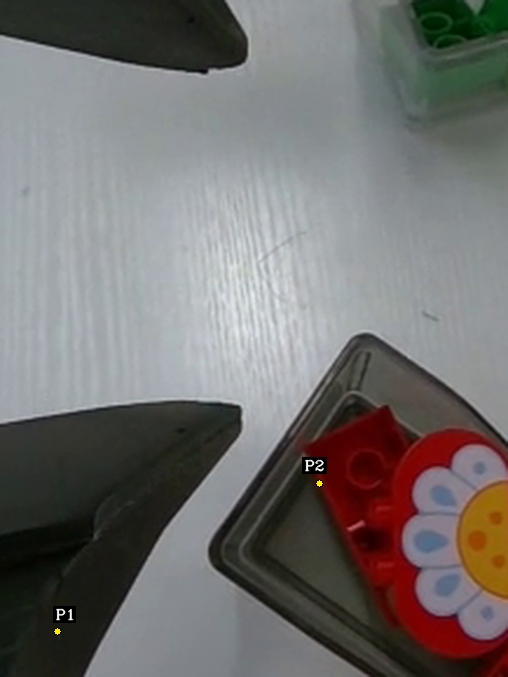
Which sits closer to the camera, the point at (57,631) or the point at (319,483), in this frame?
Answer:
point at (57,631)
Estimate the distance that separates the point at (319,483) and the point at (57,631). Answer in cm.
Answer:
25.0
